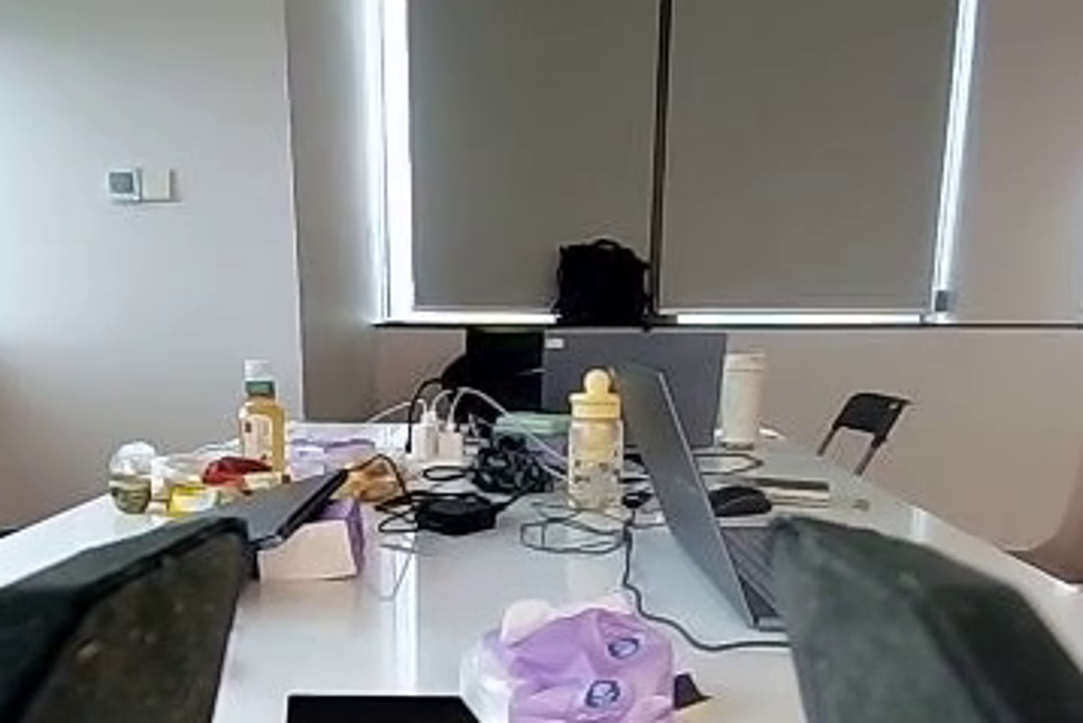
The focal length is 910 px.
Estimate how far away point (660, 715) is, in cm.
59.5
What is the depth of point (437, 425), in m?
1.439
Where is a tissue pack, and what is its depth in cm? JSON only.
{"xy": [576, 673], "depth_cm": 57.1}
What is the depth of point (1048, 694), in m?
0.064
